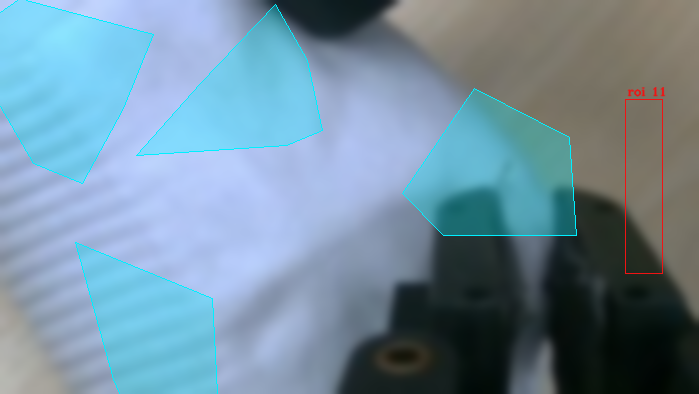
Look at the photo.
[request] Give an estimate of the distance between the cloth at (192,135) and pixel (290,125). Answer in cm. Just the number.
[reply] 1.4
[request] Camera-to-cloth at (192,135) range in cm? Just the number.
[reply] 9.9
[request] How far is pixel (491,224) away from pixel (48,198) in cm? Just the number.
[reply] 5.8
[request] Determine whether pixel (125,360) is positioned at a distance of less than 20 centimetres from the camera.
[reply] Yep
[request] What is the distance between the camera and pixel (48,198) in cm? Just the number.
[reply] 9.7
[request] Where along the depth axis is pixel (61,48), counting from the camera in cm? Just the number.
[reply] 8.9
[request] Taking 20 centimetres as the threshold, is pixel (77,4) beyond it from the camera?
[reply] Nope
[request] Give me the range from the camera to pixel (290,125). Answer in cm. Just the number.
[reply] 10.4
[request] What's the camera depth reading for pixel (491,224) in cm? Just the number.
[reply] 9.0
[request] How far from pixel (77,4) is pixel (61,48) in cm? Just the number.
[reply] 0.6
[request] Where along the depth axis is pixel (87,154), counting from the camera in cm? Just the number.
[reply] 9.6
